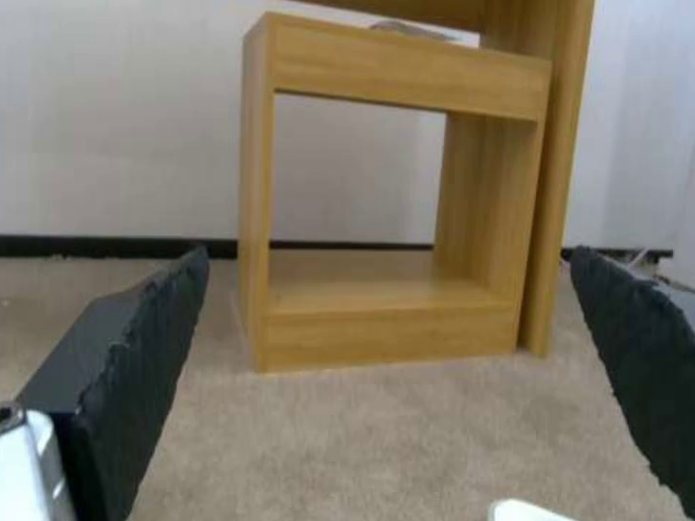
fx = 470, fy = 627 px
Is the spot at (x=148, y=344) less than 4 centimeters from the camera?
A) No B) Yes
A
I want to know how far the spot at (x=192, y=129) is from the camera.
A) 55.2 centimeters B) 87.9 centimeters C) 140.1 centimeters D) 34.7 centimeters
C
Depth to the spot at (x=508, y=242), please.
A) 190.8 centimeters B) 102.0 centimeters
B
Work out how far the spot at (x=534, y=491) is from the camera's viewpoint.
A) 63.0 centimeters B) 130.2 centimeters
A
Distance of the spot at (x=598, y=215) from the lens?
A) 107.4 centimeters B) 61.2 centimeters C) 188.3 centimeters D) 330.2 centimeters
C
